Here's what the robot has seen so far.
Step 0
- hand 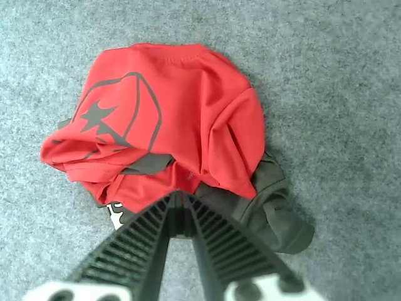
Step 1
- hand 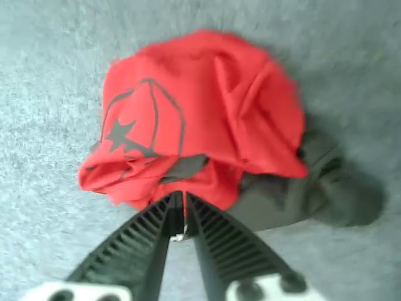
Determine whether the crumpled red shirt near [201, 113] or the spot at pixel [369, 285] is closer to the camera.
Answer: The crumpled red shirt near [201, 113].
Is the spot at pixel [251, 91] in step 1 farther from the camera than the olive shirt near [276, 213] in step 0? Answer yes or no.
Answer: No.
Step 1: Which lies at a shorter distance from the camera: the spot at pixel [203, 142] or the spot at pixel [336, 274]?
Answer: The spot at pixel [203, 142].
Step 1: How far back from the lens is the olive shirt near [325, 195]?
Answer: About 9.3 inches.
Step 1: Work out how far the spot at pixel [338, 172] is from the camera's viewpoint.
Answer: About 9.0 inches.
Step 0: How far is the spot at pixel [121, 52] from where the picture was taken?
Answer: About 10.3 inches.
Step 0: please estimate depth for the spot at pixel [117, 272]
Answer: About 3.2 inches.
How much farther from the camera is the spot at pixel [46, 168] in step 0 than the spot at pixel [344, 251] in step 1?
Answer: 2.2 inches.
